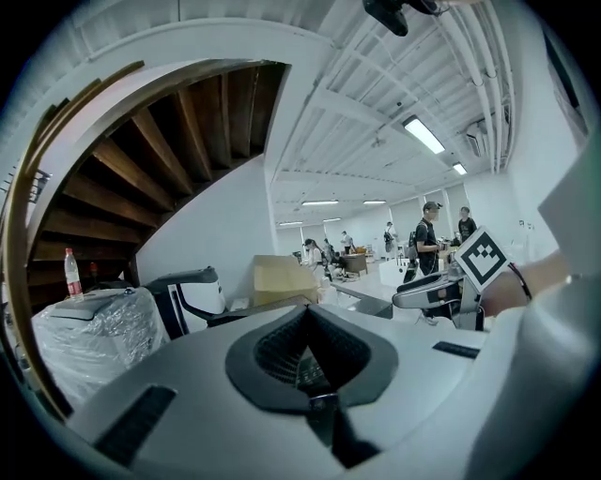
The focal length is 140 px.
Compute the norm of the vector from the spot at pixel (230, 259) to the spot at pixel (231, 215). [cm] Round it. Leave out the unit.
53
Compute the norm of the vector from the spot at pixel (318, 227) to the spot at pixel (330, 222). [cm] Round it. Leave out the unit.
56
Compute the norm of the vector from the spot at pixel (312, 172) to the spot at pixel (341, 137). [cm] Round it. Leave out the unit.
114
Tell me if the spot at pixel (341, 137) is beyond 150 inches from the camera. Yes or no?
no
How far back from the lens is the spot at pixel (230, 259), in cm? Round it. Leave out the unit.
157
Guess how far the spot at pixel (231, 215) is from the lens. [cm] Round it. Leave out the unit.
160
